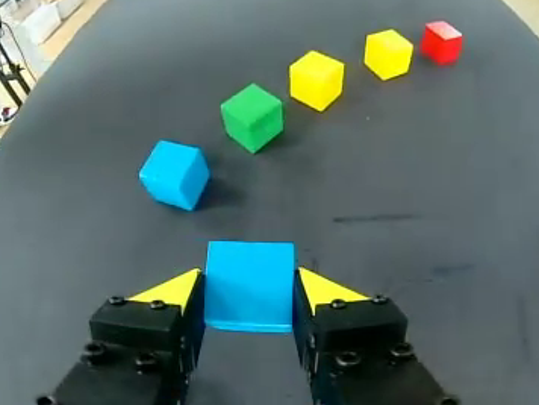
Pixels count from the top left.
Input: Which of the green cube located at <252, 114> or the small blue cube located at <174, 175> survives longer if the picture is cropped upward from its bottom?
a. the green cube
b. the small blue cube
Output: a
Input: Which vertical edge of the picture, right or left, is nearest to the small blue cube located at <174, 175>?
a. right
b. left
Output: b
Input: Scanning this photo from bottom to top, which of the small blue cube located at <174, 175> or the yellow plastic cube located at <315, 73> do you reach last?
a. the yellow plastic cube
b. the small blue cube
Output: a
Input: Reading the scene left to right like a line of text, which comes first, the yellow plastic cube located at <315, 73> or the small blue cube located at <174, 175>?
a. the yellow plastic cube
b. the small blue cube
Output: b
